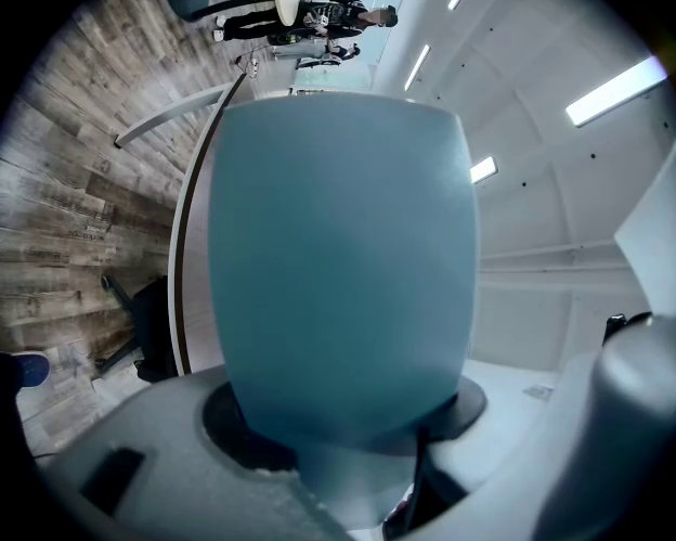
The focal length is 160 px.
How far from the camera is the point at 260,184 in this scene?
5.1 cm

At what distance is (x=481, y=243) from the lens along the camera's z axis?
2.233 metres

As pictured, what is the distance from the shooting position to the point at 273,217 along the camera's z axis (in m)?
0.052

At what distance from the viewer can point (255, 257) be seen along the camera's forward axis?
5.3 centimetres

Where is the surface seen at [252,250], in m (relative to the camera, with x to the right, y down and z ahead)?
(-0.029, -0.007, 0.053)

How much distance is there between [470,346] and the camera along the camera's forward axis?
7.164ft

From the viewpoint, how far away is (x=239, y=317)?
54 mm

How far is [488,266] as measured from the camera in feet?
6.512

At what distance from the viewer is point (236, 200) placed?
2.01 inches

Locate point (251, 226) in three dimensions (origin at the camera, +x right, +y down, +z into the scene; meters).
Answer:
(-0.030, -0.015, 0.052)

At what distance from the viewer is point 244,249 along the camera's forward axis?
0.172ft
